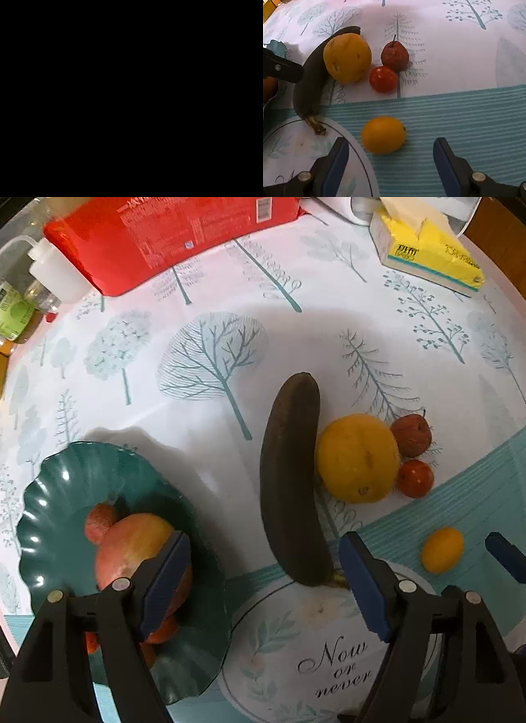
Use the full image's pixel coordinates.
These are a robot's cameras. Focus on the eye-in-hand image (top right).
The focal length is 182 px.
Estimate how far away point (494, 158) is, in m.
0.126
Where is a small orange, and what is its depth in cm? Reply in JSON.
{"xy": [383, 133], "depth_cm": 13.6}
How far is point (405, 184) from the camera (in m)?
0.136
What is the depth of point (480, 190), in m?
0.063
